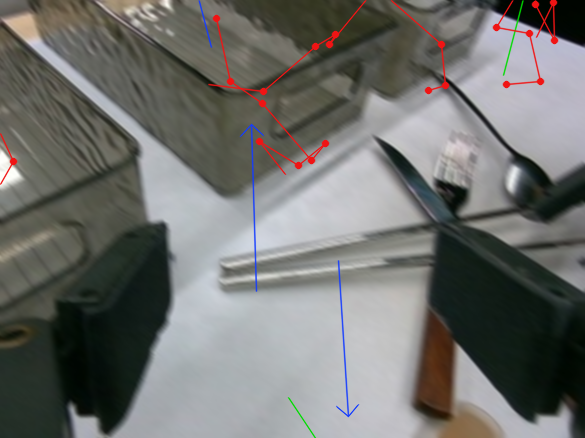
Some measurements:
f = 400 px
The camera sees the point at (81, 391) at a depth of 7 cm.
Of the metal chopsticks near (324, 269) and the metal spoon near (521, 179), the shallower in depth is the metal chopsticks.
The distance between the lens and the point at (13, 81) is 26 cm.
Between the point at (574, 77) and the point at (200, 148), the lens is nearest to the point at (200, 148).
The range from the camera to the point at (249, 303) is 21 cm.
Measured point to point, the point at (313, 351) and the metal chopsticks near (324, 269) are 5 cm apart.
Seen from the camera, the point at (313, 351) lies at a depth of 20 cm.
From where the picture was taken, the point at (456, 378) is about 20 cm away.
